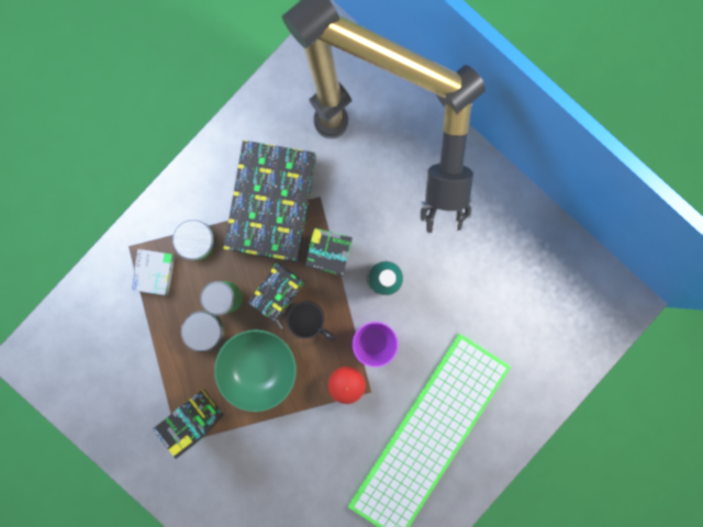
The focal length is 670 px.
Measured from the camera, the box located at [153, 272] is 1.39 meters away.
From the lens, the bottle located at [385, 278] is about 1.28 meters away.
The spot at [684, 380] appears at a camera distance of 2.26 meters.
